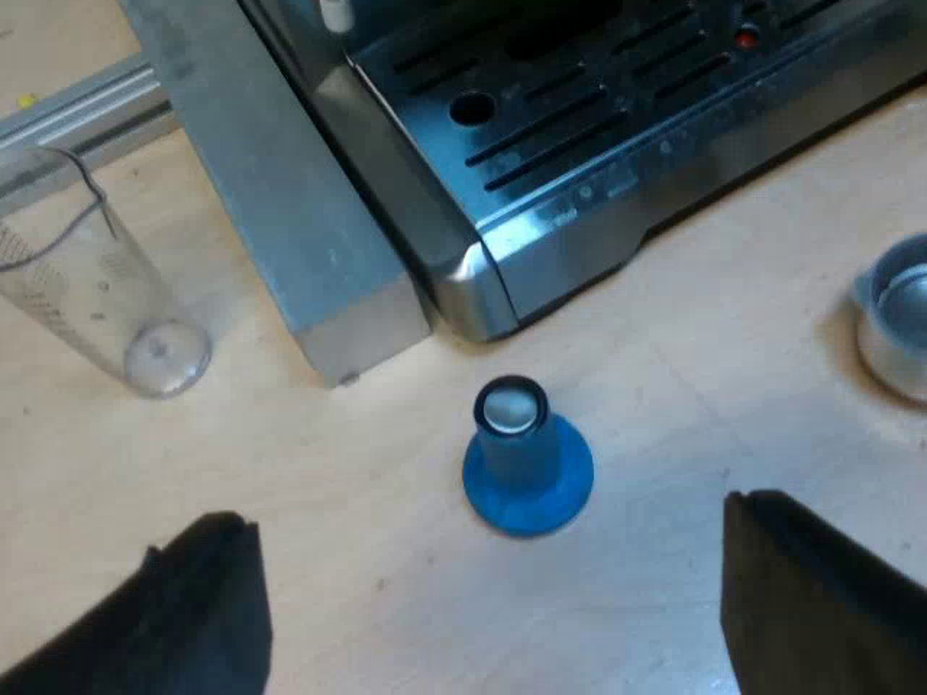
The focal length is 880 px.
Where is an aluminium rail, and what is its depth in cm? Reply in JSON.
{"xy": [80, 109], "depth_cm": 43.7}
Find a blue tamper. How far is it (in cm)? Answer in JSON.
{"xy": [525, 464], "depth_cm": 30.0}
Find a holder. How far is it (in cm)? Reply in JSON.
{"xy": [903, 316], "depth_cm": 34.3}
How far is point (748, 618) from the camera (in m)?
0.110
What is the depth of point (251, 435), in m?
0.375
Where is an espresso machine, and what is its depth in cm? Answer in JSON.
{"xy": [420, 217], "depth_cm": 34.8}
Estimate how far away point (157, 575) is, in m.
0.095
